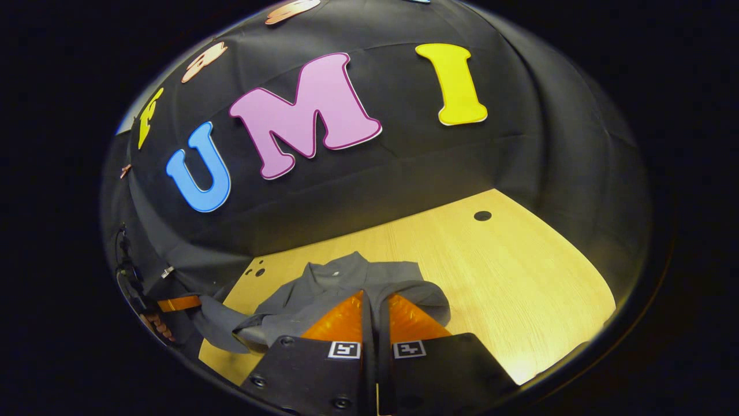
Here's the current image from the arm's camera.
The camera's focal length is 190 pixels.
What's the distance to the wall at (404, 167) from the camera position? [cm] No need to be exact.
49 cm
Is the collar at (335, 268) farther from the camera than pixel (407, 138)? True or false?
true
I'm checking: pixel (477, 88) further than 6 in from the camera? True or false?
true
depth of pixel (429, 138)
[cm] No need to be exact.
43 cm
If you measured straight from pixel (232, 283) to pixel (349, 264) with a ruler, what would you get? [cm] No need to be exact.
64 cm
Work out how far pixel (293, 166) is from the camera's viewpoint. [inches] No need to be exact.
18 in
